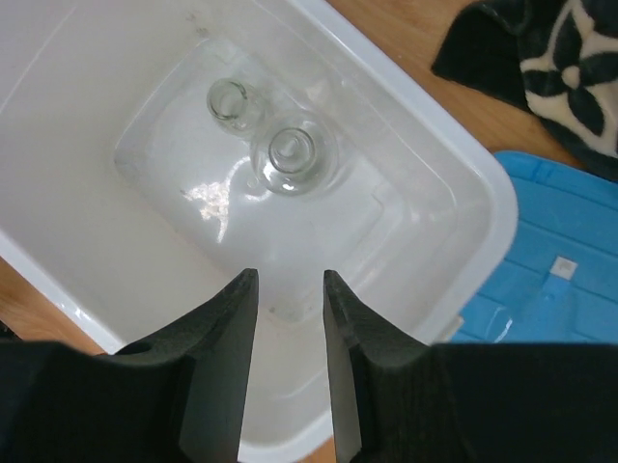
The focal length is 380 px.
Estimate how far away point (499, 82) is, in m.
0.351
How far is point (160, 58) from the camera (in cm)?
35.7
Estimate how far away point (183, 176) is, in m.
0.392
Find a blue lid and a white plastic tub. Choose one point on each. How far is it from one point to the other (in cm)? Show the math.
Blue lid: at (552, 289), depth ≈ 36.6 cm
White plastic tub: at (110, 134), depth ≈ 39.5 cm
Gap across the image ≈ 47.8 cm
Depth gap = 39.5 − 36.6 = 2.9 cm
Total distance = √(gap across the image² + depth gap²) = √(47.8² + 2.9²) = 47.9 cm
